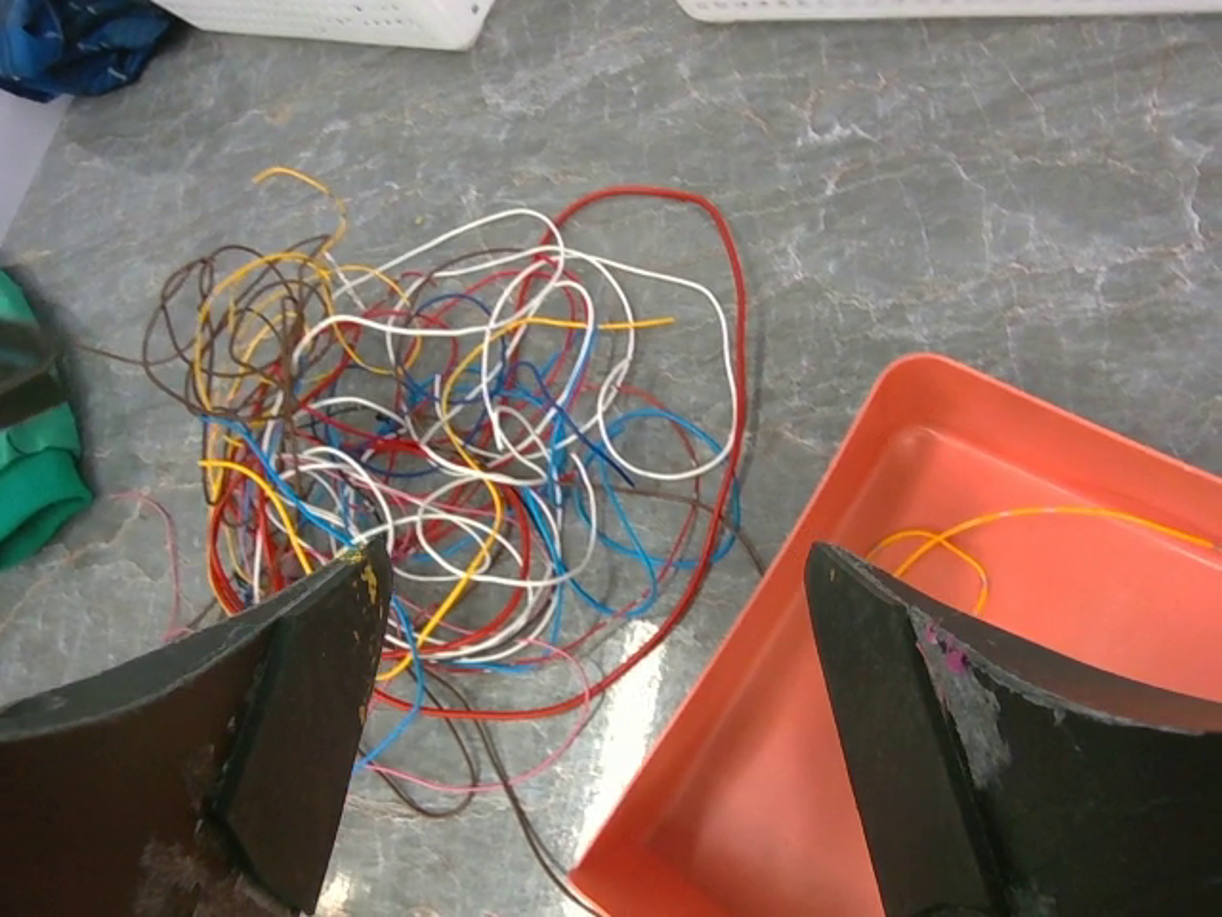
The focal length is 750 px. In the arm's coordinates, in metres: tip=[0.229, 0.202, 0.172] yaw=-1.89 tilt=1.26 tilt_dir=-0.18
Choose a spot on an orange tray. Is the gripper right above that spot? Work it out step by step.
Orange tray: pixel (736, 820)
Where the gripper would land: (726, 634)
Offset right in the picture ≈ -0.011 m
Offset up in the picture ≈ -0.059 m
Picture right, in the arm's axes = (cos(yaw), sin(yaw)) = (cos(-1.89), sin(-1.89)) = (-0.314, -0.949)
Picture up, in the arm's axes = (-sin(yaw), cos(yaw)) = (0.949, -0.314)
Move = offset right × picture right + offset up × picture up = -0.011 × (-0.314, -0.949) + (-0.059) × (0.949, -0.314) = (-0.053, 0.029) m
Goal = tip + move = (0.229, 0.202) + (-0.053, 0.029) = (0.176, 0.231) m
Length of the move = √((-0.053)² + 0.029²) = 0.060 m
Lined up (within 0.02 m)? 0.060 ≥ 0.02, so no
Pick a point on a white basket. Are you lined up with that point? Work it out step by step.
White basket: pixel (409, 33)
Where the gripper would land: (726, 634)
Offset right in the picture ≈ -0.170 m
Offset up in the picture ≈ 0.359 m
Picture right, in the arm's axes = (cos(yaw), sin(yaw)) = (cos(-1.89), sin(-1.89)) = (-0.314, -0.949)
Picture up, in the arm's axes = (-sin(yaw), cos(yaw)) = (0.949, -0.314)
Move = offset right × picture right + offset up × picture up = -0.170 × (-0.314, -0.949) + 0.359 × (0.949, -0.314) = (0.394, 0.049) m
Goal = tip + move = (0.229, 0.202) + (0.394, 0.049) = (0.623, 0.251) m
Length of the move = √(0.394² + 0.049²) = 0.397 m
Lined up (within 0.02 m)? 0.397 ≥ 0.02, so no
